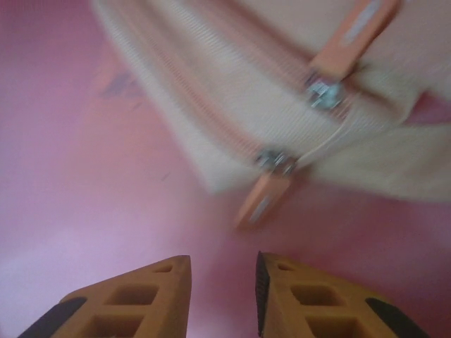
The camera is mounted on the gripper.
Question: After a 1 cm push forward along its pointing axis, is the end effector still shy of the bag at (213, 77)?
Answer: yep

